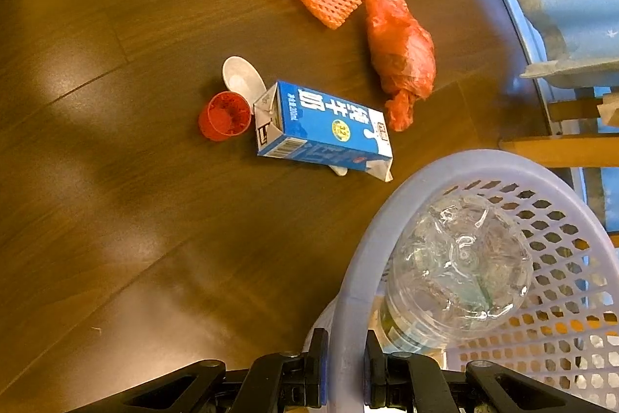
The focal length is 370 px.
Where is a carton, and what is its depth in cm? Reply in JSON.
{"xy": [320, 127], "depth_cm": 26.0}
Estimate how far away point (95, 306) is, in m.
0.206
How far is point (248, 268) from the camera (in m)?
0.282
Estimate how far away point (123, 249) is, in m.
0.219
